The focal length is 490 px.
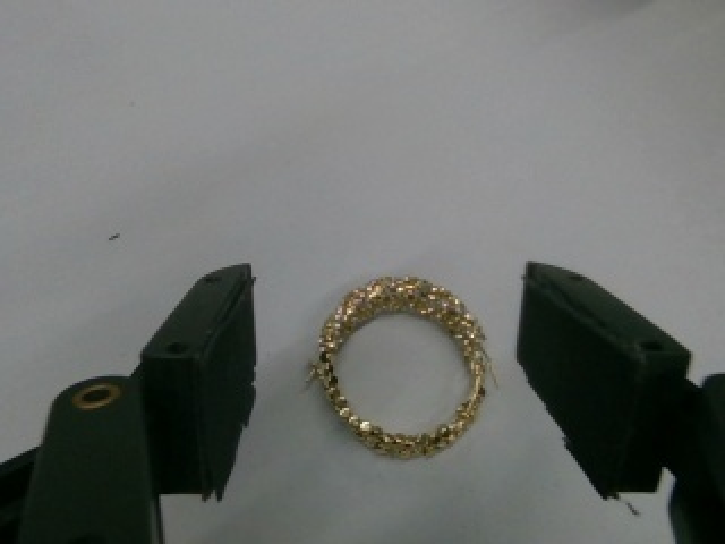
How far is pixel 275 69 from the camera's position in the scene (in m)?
0.187

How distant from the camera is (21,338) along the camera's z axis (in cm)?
12.9

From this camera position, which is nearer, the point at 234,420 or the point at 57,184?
the point at 234,420

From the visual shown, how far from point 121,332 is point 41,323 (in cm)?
2.3

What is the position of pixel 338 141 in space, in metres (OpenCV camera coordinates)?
(-0.009, -0.046, 0.173)

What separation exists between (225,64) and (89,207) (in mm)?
77

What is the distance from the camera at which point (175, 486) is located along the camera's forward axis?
7.0cm

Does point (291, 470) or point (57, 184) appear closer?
point (291, 470)

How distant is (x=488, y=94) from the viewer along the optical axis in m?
0.191

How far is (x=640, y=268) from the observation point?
0.159m

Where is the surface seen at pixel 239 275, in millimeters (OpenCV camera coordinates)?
(-24, 1, 94)

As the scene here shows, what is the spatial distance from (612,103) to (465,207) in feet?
0.271

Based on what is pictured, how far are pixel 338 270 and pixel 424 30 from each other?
120 mm

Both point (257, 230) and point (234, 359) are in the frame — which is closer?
point (234, 359)

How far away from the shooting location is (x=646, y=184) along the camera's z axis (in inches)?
6.95

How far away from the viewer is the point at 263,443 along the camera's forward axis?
123 mm

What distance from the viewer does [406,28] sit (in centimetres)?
20.6
